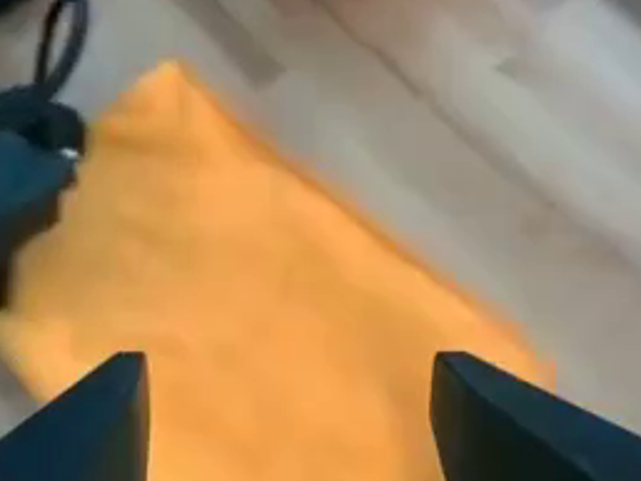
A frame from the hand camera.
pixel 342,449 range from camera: 39 cm.
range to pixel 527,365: 39 cm.
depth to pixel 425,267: 42 cm.
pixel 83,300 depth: 44 cm.
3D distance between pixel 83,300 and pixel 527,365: 24 cm.
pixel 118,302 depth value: 44 cm.
